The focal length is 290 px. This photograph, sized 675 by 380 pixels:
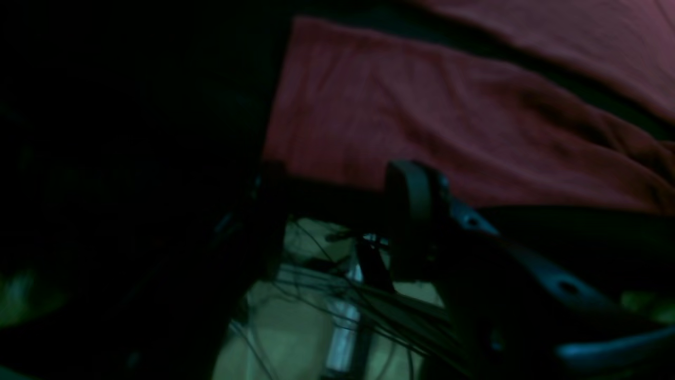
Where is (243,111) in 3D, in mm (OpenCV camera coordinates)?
(-56, -46, 161)

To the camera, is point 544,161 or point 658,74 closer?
point 544,161

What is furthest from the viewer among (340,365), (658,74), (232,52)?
(340,365)

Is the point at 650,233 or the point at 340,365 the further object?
the point at 340,365

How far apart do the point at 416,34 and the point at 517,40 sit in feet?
0.259

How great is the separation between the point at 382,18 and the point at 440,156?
102mm

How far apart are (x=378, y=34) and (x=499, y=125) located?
0.100 metres

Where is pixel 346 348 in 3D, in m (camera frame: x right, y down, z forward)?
(0.011, 0.436, 0.802)

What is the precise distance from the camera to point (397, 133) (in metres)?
0.174

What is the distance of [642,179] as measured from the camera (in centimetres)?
19.4

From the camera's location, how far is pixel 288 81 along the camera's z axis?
0.555 ft

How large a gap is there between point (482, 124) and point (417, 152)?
2.03 inches

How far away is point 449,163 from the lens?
6.90 inches

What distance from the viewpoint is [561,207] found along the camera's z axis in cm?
18.0

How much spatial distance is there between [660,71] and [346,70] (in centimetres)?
27.2

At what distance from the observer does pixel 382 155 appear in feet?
0.551

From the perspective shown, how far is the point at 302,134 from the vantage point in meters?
0.164

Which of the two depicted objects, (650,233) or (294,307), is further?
(294,307)

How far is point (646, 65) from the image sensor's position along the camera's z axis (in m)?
0.232

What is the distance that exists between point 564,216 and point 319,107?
0.168 metres

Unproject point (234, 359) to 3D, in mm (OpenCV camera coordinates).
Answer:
(-299, 460, 790)

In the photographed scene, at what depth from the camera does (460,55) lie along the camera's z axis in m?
0.195

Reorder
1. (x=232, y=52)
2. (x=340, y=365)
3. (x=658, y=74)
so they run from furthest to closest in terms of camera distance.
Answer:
1. (x=340, y=365)
2. (x=658, y=74)
3. (x=232, y=52)
